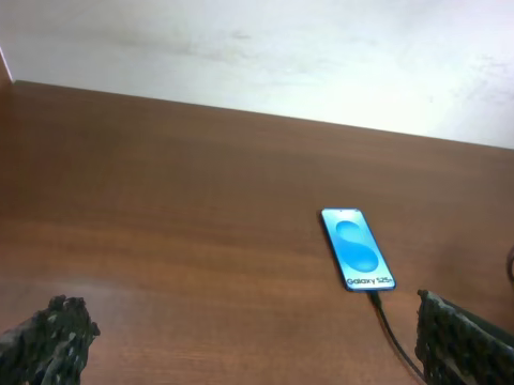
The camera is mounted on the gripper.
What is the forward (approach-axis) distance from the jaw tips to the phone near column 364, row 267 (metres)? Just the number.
0.337
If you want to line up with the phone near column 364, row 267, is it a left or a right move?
right
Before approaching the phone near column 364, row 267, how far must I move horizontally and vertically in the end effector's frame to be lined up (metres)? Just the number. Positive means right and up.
[0.157, -0.249]
